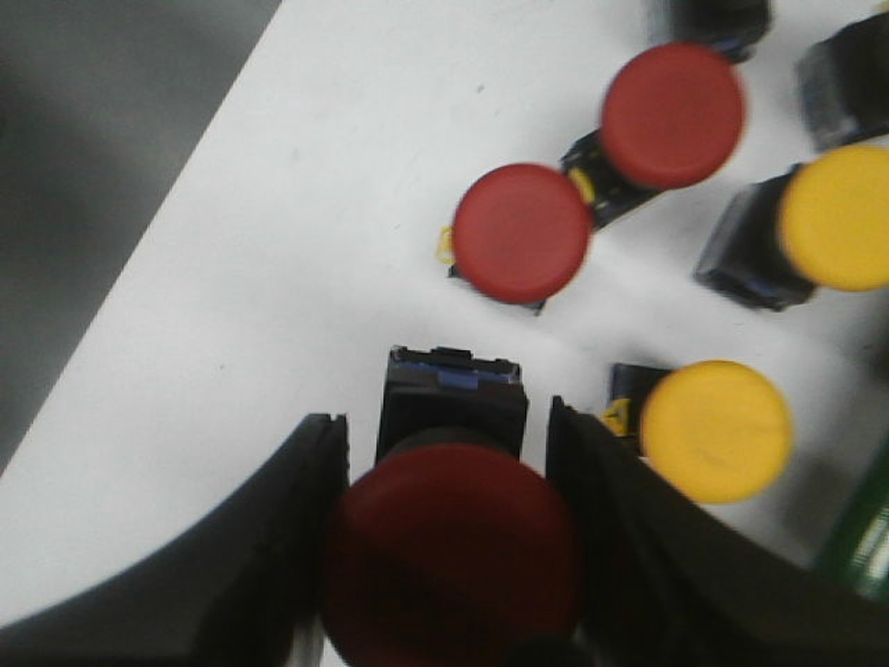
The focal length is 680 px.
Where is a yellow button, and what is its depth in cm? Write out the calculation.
Location: (717, 431)
Edge pixels: (641, 432), (791, 432)
Apparent size = 791 - 641 = 150 px
Physical size ~ 3.9 cm
Depth = focal length * physical size / apparent size = 680 * 3.9 / 150 = 17.7 cm
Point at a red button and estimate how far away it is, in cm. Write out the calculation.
Location: (674, 103)
Edge pixels: (673, 43), (673, 188)
Apparent size = 188 - 43 = 145 px
Physical size ~ 3.8 cm
Depth = focal length * physical size / apparent size = 680 * 3.8 / 145 = 17.8 cm
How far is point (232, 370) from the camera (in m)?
0.261
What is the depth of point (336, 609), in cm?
9.5
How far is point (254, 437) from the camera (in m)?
0.260
